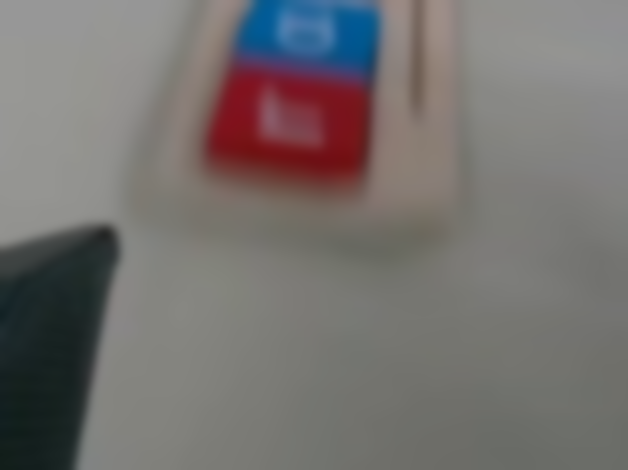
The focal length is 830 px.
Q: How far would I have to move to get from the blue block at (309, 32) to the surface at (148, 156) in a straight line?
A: Approximately 0.054 metres
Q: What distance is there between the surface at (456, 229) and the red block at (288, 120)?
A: Approximately 0.045 metres
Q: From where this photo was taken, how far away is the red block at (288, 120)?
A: Approximately 0.186 metres
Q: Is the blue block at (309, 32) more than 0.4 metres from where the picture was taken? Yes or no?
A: No
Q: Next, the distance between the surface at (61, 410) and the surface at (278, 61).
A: Approximately 0.131 metres
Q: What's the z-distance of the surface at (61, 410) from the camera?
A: Approximately 0.084 metres
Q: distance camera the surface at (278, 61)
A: Approximately 0.199 metres
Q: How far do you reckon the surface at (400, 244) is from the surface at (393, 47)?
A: Approximately 0.069 metres
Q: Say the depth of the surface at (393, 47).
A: Approximately 0.220 metres
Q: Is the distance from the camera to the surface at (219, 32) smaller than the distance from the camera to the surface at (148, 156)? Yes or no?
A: No
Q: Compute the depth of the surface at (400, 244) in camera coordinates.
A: Approximately 0.175 metres
